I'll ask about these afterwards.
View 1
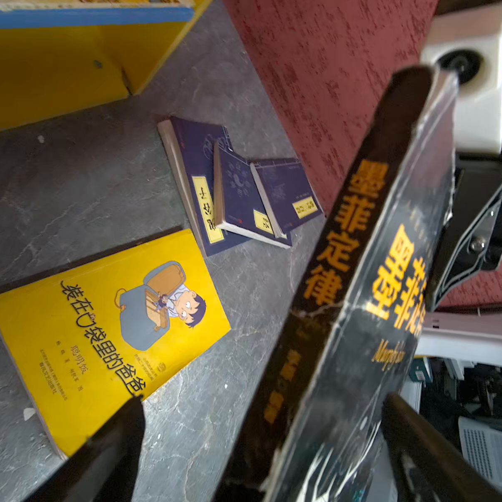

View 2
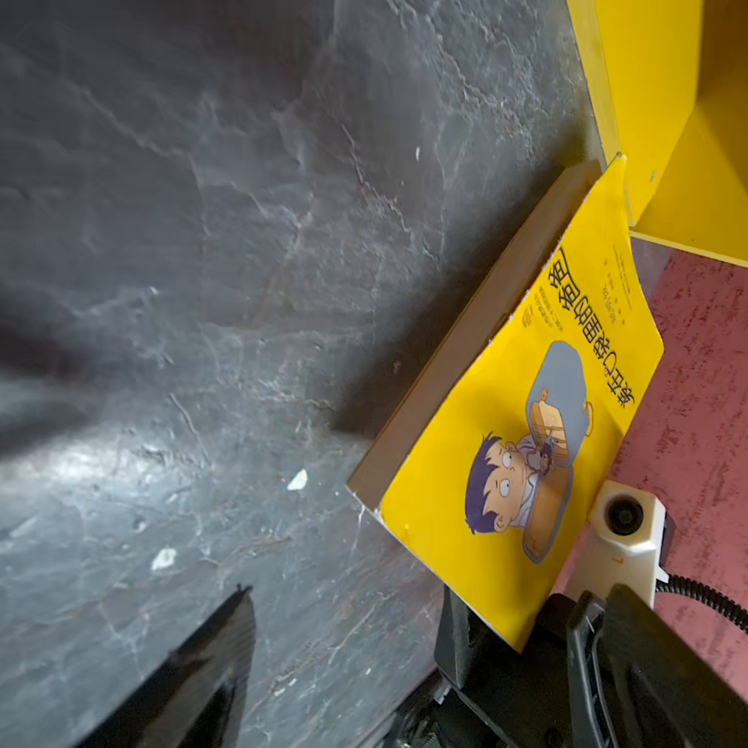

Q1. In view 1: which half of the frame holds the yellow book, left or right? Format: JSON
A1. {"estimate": "left"}

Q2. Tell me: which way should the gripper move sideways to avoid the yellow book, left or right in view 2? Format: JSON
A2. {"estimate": "left"}

